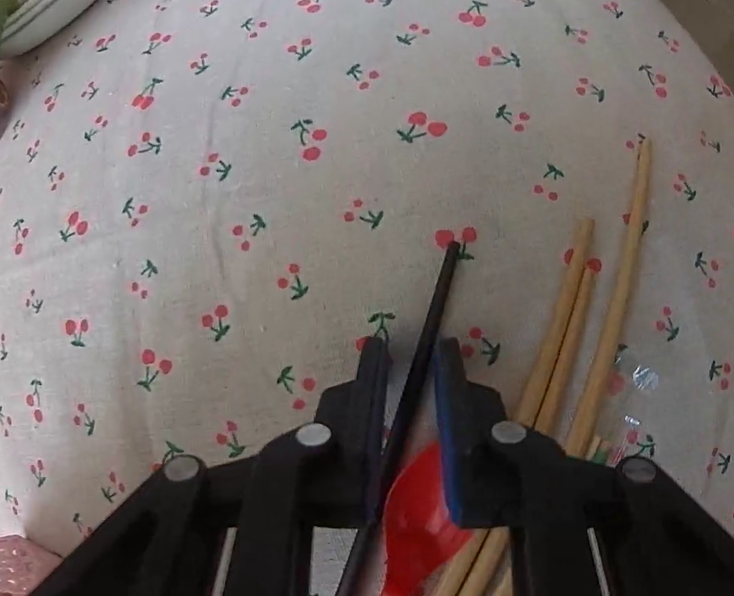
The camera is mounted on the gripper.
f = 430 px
Operator: Which sits in front relative to the camera, the point at (x=318, y=373) or the point at (x=146, y=498)? Use a full sentence.
Robot: Of the two, the point at (x=318, y=373) and the point at (x=146, y=498), the one nearest the camera is the point at (x=146, y=498).
Operator: What distance separates the point at (x=59, y=74) from the camera (m)? Use a full sentence.
Robot: Looking through the camera, the point at (x=59, y=74) is about 0.169 meters away.
Operator: What's the depth of the point at (x=422, y=210) in this frame (m)? Use a full sentence.
Robot: The point at (x=422, y=210) sits 0.136 meters from the camera.
Operator: From where this photo was taken, how far away is the point at (x=486, y=274) (m)? Use a full sentence.
Robot: In this image, the depth of the point at (x=486, y=274) is roughly 0.130 meters.
Operator: What's the camera depth reading for the point at (x=415, y=288) (m)? Use a full sentence.
Robot: From the viewpoint of this photo, the point at (x=415, y=288) is 0.132 meters away.
